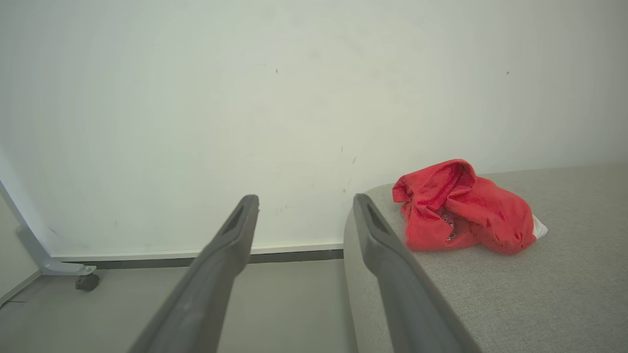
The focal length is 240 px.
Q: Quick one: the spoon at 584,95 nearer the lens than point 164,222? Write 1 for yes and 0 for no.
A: Not visible.
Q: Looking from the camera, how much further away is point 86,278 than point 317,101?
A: 5.9 inches.
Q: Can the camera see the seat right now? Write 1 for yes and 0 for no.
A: 1
